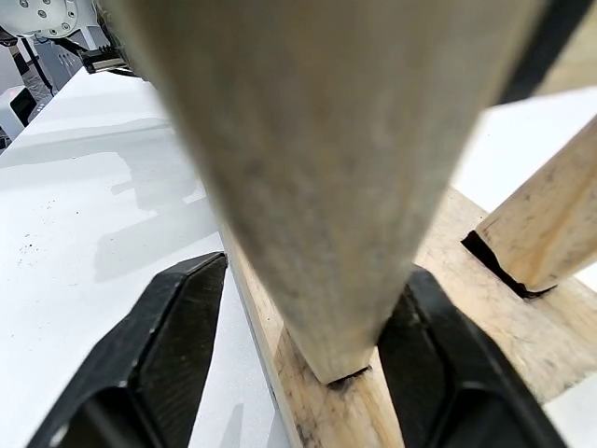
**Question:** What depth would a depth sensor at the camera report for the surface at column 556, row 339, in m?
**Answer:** 0.112

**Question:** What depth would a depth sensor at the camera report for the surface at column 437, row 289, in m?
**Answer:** 0.067

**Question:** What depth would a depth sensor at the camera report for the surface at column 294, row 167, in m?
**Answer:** 0.038

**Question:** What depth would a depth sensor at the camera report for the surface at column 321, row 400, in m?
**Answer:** 0.100

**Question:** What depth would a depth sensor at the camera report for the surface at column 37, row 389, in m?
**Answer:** 0.125

